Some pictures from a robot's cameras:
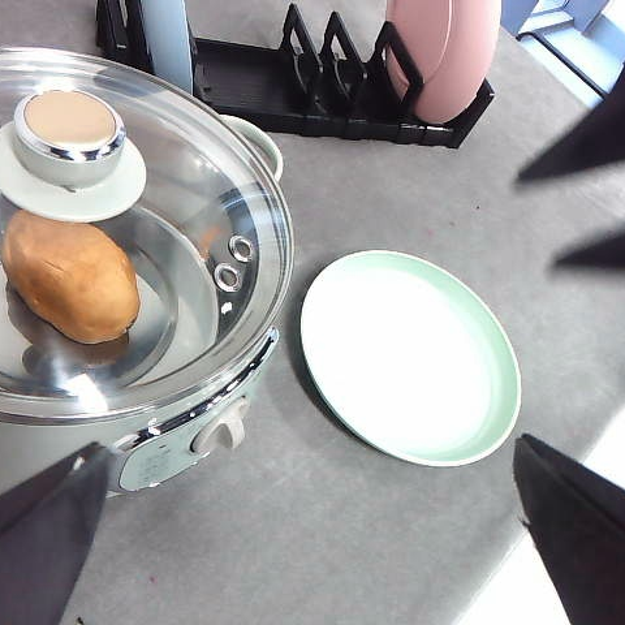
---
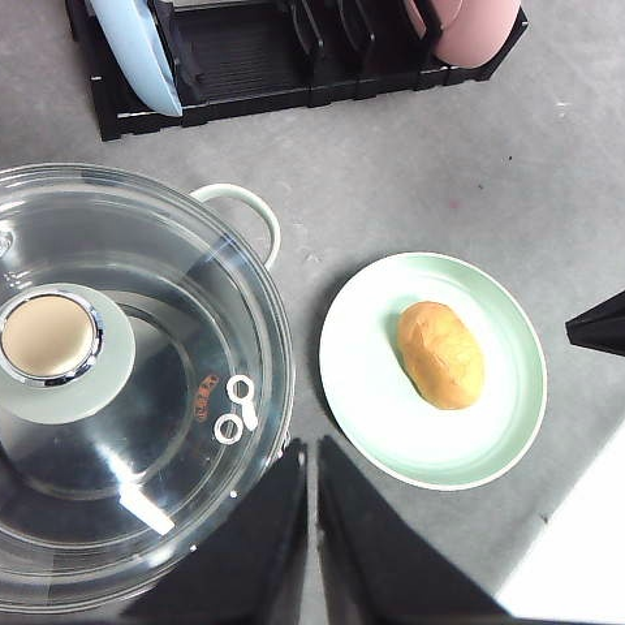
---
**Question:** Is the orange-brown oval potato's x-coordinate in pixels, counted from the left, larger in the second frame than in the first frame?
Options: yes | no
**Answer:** yes

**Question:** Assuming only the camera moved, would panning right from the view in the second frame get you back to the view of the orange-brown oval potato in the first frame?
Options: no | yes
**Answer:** yes

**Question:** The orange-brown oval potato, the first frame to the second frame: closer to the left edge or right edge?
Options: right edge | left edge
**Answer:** right edge

